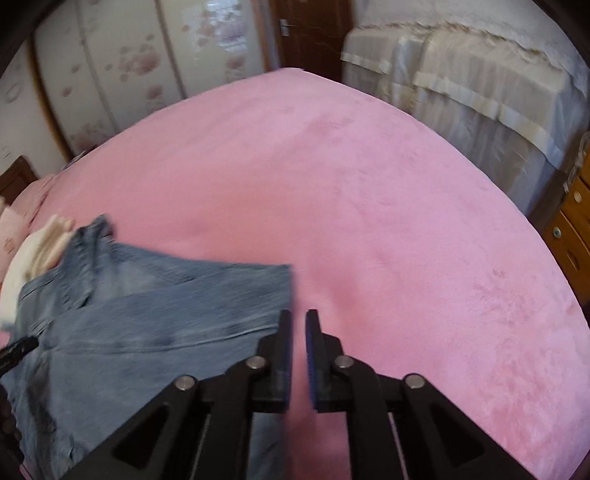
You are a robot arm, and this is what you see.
[request] Give the pixel coordinates of the jacket. (Use 'skip' if it's out of view.)
[reply] (144, 316)
